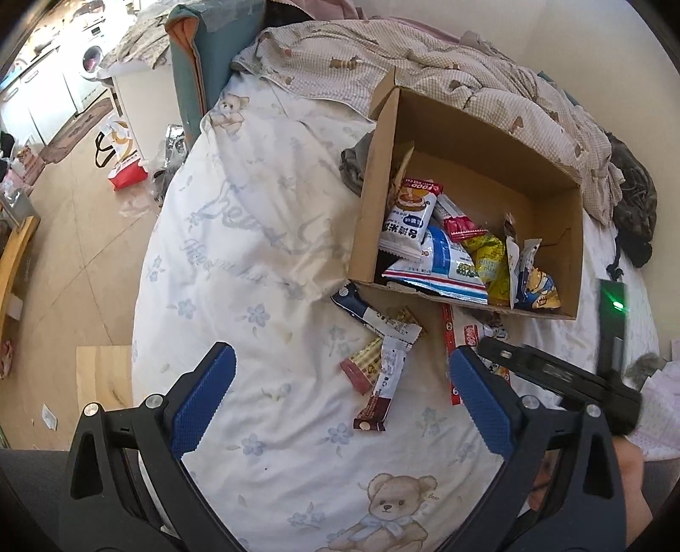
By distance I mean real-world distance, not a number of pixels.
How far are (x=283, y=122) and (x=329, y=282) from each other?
0.302 m

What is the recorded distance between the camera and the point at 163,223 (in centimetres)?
27.2

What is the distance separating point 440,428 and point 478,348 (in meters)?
0.096

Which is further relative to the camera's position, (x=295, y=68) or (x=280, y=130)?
(x=295, y=68)

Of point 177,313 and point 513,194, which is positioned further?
point 513,194

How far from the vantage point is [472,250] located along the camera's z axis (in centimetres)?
25.7

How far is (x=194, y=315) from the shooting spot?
0.740ft

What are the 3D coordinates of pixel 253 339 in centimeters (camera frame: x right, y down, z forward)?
(-8.2, 6.2, 22.8)

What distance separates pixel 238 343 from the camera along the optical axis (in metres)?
0.223

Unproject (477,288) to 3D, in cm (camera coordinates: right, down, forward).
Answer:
(12.6, 1.6, 22.2)

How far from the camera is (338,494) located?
0.172 meters

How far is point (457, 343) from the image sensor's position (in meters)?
0.228

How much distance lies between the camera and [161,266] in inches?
9.60

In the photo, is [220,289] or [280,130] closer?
[220,289]

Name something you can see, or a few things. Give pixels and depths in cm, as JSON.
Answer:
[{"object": "open brown cardboard box", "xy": [468, 140], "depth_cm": 24.4}]

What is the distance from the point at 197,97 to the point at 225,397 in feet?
1.590

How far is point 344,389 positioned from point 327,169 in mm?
281

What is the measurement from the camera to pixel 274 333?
23.4 centimetres
